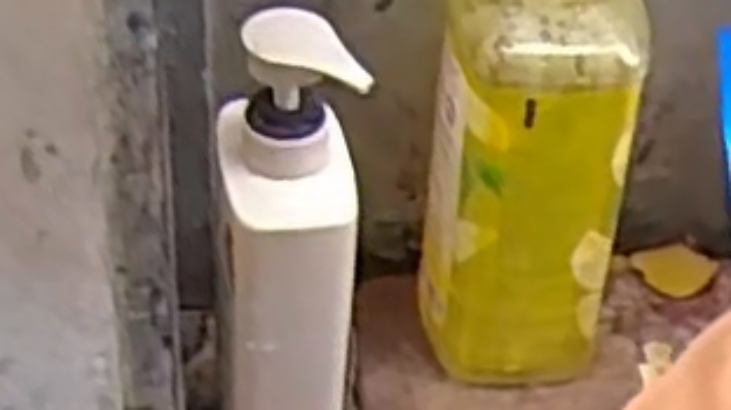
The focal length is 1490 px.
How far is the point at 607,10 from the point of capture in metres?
0.616

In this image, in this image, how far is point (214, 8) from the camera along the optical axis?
690mm

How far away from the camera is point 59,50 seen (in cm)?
45.2

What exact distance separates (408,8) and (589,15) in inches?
4.95

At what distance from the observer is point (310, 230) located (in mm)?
583

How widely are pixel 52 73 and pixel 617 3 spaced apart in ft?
0.855

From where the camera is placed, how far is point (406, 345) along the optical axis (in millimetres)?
738

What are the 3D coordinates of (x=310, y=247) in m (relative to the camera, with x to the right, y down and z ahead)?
(-0.022, 0.017, 0.589)

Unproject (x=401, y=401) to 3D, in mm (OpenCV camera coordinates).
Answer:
(17, 94, 706)

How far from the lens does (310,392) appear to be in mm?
646

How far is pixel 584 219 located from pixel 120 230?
0.780ft

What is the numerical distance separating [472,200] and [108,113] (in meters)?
0.224

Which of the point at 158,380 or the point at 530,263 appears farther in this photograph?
the point at 530,263

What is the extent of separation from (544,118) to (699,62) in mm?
170

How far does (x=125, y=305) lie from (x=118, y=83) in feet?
0.312

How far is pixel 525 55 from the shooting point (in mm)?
609

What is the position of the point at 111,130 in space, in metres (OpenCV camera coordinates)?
(-0.080, -0.024, 0.472)

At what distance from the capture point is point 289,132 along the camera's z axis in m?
0.585

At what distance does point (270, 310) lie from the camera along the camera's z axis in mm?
608
